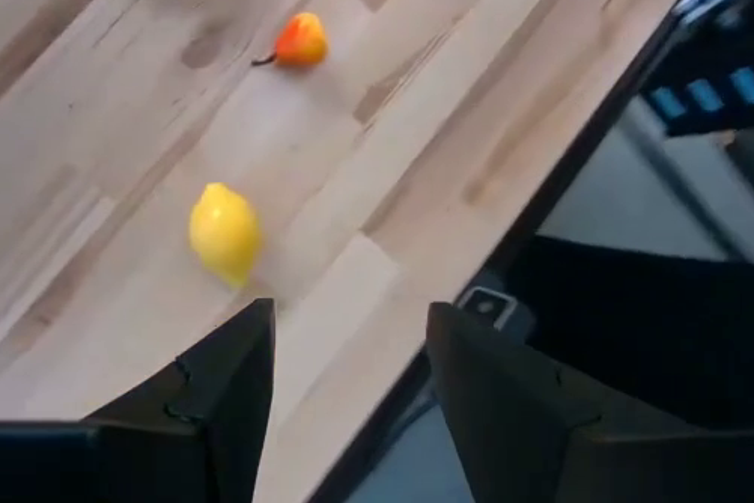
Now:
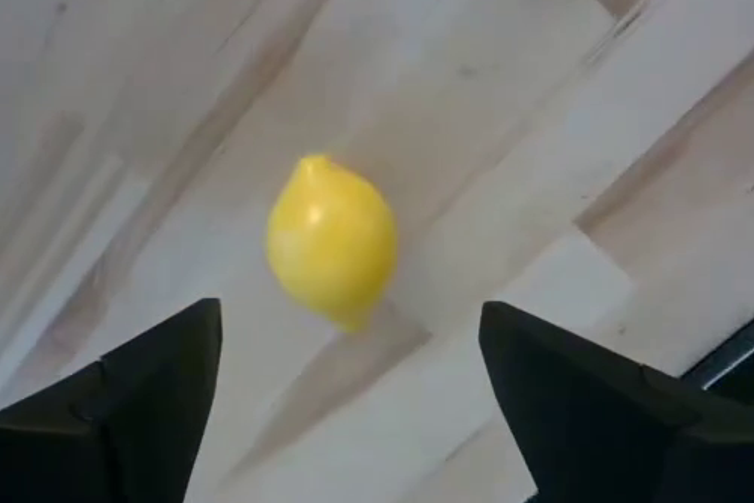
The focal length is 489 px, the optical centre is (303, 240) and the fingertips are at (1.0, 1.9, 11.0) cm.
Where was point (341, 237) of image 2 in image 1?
[232, 226]
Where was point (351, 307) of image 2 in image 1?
[241, 270]
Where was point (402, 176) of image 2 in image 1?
[264, 203]
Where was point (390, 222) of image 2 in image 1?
[258, 222]
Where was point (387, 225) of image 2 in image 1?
[256, 220]
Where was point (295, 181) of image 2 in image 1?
[205, 196]
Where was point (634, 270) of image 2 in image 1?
[397, 258]
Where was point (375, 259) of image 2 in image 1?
[250, 237]
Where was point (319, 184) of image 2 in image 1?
[219, 197]
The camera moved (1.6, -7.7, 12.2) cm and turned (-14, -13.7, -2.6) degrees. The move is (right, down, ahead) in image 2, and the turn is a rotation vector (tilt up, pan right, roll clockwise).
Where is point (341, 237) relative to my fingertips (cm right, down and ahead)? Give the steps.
Match in image 1: (232, 226)
Lens distortion: small
Corrected for the turn = (232, 226) rotated by (14, 13.7, 2.6) degrees = (353, 102)
Parallax in y = 102 - 237 = -135 px
Pixels from centre = 102 - 240 = -138 px
Depth = (focal length * move down - pixels from centre * move ahead) / parallax = (489 * (-7.7) - (-138) * 12.2) / (-135) = (-3765.3 - (-1683.6)) / (-135) = -2081.7 / (-135) = 15.4 cm
Right of the camera = (x - centre x) * depth / focal length = (341 - 303) * 15.4 / 489 = 1.2 cm
Down from the camera = (y - centre y) * depth / focal length = (237 - 240) * 15.4 / 489 = -0.1 cm
Offset = (right, down, depth) - fingertips = (1.2, -0.1, 15.4) - (1.0, 1.9, 11.0) = (0.2, -2.0, 4.4) cm
Is that point where the fingertips would close? no
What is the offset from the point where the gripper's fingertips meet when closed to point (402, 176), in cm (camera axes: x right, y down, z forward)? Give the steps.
Match in image 1: (264, 203)
Lens distortion: small
Corrected for the turn = (264, 203) rotated by (14, 13.7, 2.6) degrees = (388, 77)
Parallax in y = 77 - 176 = -99 px
Pixels from centre = 77 - 240 = -163 px
Depth = (focal length * move down - pixels from centre * move ahead) / parallax = (489 * (-7.7) - (-163) * 12.2) / (-99) = (-3765.3 - (-1988.6)) / (-99) = -1776.7 / (-99) = 17.9 cm
Right of the camera = (x - centre x) * depth / focal length = (402 - 303) * 17.9 / 489 = 3.6 cm
Down from the camera = (y - centre y) * depth / focal length = (176 - 240) * 17.9 / 489 = -2.3 cm
Offset = (right, down, depth) - fingertips = (3.6, -2.3, 17.9) - (1.0, 1.9, 11.0) = (2.6, -4.2, 6.9) cm
Is that point where the fingertips would close? no
